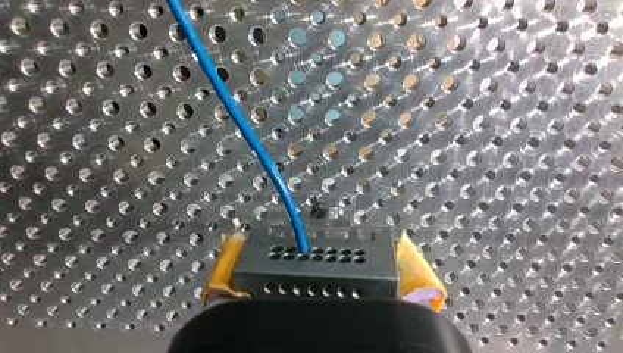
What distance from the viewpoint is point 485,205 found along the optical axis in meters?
0.26

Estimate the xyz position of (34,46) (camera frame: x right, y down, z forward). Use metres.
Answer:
(-0.144, -0.074, 0.229)

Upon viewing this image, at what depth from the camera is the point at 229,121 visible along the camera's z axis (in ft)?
0.80

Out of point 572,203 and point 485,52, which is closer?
point 485,52

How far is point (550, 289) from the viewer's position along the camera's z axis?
11.25 inches

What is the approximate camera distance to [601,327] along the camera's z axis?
11.70 inches

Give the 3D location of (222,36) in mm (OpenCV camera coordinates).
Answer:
(-47, -79, 228)

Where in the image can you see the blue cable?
[237,121]

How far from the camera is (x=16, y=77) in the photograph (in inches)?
9.30

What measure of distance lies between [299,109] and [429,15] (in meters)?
0.08

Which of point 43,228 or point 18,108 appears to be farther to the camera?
point 43,228

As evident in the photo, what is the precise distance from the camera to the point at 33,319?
0.995ft

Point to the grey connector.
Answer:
(316, 253)

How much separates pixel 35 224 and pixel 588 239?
1.107ft

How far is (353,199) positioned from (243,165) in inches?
2.67

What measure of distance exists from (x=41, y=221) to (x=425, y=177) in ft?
0.76

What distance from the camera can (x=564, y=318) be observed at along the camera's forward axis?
295mm

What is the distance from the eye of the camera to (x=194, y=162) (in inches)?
10.02

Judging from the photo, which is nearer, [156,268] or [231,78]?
[231,78]
